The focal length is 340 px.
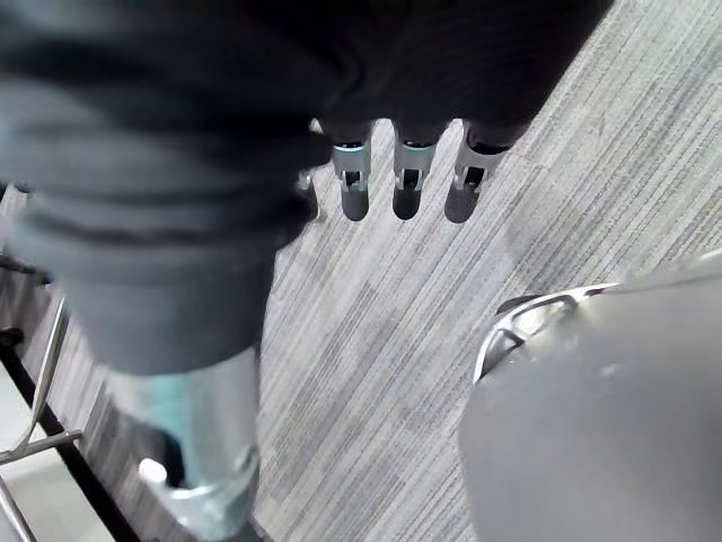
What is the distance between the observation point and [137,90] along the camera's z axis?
4.2cm

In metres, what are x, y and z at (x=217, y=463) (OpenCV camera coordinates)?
(-0.031, 0.041, 0.079)

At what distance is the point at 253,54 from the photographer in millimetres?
45

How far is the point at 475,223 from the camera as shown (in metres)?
0.567

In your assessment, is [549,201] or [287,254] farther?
[287,254]

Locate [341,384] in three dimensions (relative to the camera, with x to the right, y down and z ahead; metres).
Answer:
(-0.020, 0.191, 0.657)

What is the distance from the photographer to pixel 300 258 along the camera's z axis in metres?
0.689

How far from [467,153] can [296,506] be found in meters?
0.780

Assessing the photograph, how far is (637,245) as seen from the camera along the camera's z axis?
482mm

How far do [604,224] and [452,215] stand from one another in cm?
45.3

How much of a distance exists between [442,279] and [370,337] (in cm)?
16.9

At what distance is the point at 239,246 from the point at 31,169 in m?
0.029

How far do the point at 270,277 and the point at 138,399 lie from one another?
35 mm

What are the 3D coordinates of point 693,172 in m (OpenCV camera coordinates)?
(0.464, -0.153, 0.457)

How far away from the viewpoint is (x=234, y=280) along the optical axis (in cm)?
6.2

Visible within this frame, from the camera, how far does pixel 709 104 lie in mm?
449

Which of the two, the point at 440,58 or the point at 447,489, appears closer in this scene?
the point at 440,58

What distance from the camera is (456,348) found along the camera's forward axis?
0.576m

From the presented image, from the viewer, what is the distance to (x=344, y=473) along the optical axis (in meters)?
0.657

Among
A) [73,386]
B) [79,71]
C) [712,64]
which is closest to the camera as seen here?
[79,71]

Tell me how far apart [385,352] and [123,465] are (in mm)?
790

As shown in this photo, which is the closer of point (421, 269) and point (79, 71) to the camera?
point (79, 71)

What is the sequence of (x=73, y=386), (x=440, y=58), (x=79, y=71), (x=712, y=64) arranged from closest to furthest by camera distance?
(x=79, y=71) → (x=440, y=58) → (x=712, y=64) → (x=73, y=386)
